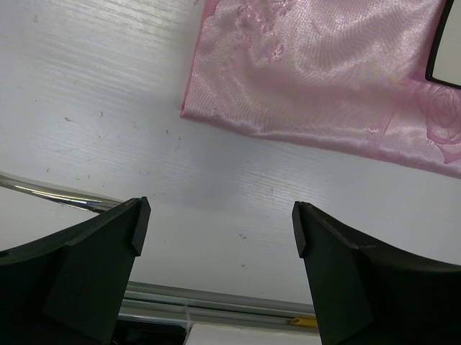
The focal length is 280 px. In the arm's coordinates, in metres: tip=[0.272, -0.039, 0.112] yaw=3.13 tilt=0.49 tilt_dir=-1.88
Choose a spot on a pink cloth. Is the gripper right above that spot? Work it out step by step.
Pink cloth: at (320, 73)
Where the gripper would land: (206, 146)
Error right in the image ≈ 0.090 m
Error up in the image ≈ 0.060 m
Image right, in the arm's axes = (cos(yaw), sin(yaw)) = (cos(3.13), sin(3.13)) = (-1.000, 0.012)
Image up, in the arm's axes = (-sin(yaw), cos(yaw)) = (-0.012, -1.000)
Move = error right × image right + error up × image up = 0.090 × (-1.000, 0.012) + 0.060 × (-0.012, -1.000) = (-0.091, -0.059) m
Target = tip + move = (0.272, -0.039) + (-0.091, -0.059) = (0.181, -0.098) m
Length of the move = √((-0.091)² + (-0.059)²) = 0.108 m
Lined up (within 0.02 m)? 0.108 ≥ 0.02, so no
